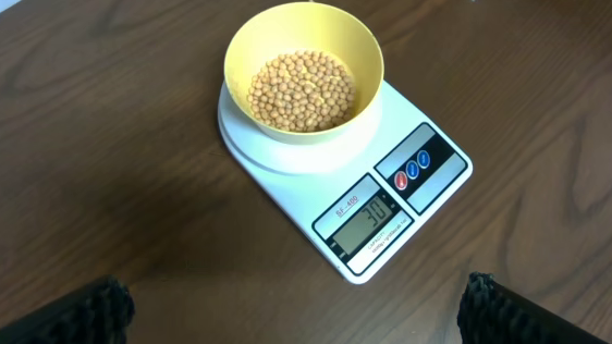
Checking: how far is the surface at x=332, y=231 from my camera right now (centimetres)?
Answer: 28.1 cm.
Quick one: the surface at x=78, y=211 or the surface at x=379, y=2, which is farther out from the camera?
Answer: The surface at x=379, y=2.
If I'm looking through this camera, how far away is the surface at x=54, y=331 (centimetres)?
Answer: 6.8 cm.
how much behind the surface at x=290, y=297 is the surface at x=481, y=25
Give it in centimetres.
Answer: 11.0 cm.
